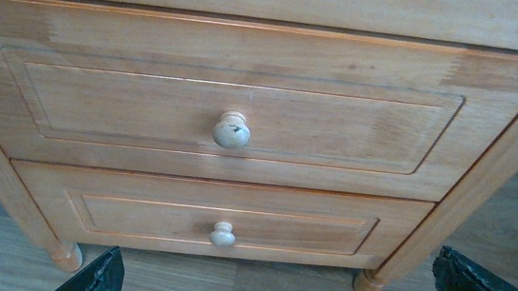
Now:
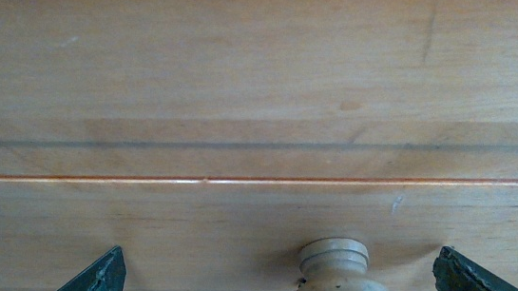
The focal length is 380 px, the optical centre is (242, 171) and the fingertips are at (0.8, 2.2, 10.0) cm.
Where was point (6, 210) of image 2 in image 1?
[112, 86]
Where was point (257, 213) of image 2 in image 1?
[203, 95]
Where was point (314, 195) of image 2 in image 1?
[221, 88]
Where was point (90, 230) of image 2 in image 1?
[142, 99]
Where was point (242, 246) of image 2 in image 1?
[198, 112]
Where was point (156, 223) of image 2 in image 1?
[166, 97]
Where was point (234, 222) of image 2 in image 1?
[195, 99]
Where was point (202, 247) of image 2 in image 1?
[183, 111]
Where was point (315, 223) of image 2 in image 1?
[224, 102]
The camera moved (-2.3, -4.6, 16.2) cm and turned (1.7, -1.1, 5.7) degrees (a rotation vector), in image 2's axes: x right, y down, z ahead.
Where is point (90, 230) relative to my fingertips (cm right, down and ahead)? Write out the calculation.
Same point in image 1: (142, 99)
Lens distortion: small
With the camera's turn undone = (142, 99) rotated by (-1.7, 1.1, -5.7) degrees = (144, 121)
Shift in y = 121 - 230 = -109 px
Pixels from centre = 121 - 171 = -50 px
Depth = (focal length * move down - pixels from centre * move ahead) / shift = (380 * (-4.6) - (-50) * 16.2) / (-109) = (-1748 - (-810)) / (-109) = -938 / (-109) = 8.6 cm
Right of the camera = (x - centre x) * depth / focal length = (90 - 242) * 8.6 / 380 = -3.4 cm
Down from the camera = (y - centre y) * depth / focal length = (230 - 171) * 8.6 / 380 = 1.3 cm
Offset = (right, down, depth) - fingertips = (-3.4, 1.3, 8.6) - (0.8, 2.2, 10.0) = (-4.2, -0.9, -1.4) cm
Would closing now pinch that exact spot? maybe
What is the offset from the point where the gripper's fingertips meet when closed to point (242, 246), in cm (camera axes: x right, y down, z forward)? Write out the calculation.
Same point in image 1: (198, 112)
Lens distortion: small
With the camera's turn undone = (198, 112) rotated by (-1.7, 1.1, -5.7) degrees = (200, 128)
Shift in y = 128 - 246 = -118 px
Pixels from centre = 128 - 171 = -43 px
Depth = (focal length * move down - pixels from centre * move ahead) / shift = (380 * (-4.6) - (-43) * 16.2) / (-118) = (-1748 - (-696.6)) / (-118) = -1051.4 / (-118) = 8.9 cm
Right of the camera = (x - centre x) * depth / focal length = (242 - 242) * 8.9 / 380 = 0.0 cm
Down from the camera = (y - centre y) * depth / focal length = (246 - 171) * 8.9 / 380 = 1.8 cm
Offset = (right, down, depth) - fingertips = (0.0, 1.8, 8.9) - (0.8, 2.2, 10.0) = (-0.8, -0.4, -1.1) cm
Would closing now pinch that exact spot? yes
